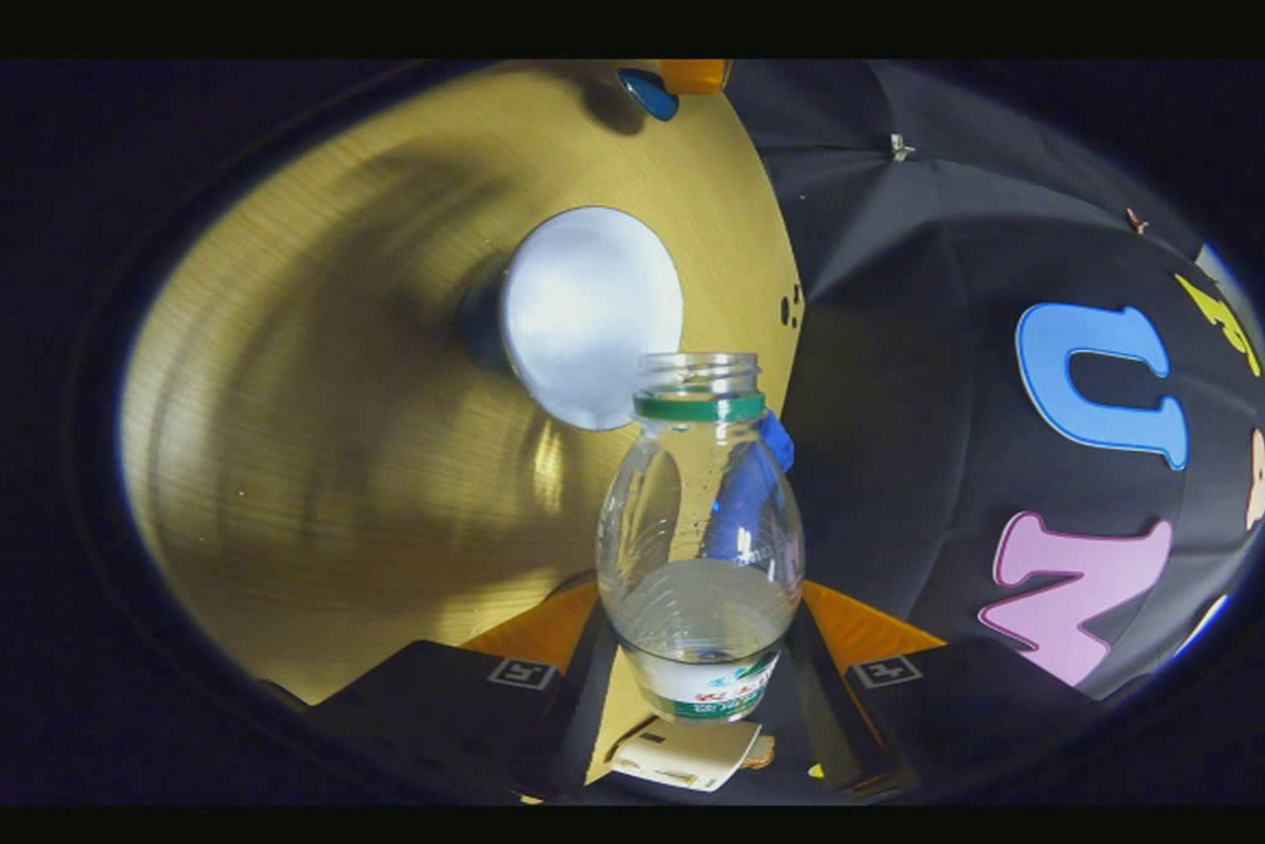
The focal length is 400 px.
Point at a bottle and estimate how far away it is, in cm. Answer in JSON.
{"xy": [700, 516], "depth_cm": 9.8}
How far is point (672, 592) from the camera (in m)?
0.101
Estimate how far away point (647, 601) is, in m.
0.103
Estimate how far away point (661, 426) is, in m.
0.099
